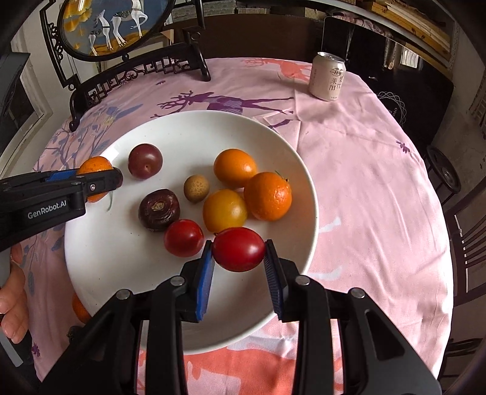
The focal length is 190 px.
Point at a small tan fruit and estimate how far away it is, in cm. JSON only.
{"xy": [196, 188], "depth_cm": 16.4}
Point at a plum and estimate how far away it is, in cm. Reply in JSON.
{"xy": [145, 161], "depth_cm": 17.4}
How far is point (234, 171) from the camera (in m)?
0.164
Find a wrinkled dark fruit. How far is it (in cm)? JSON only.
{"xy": [159, 210], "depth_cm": 15.3}
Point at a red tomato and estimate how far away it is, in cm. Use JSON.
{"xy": [237, 248], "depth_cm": 10.2}
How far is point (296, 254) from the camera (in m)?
0.129
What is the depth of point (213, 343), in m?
0.091
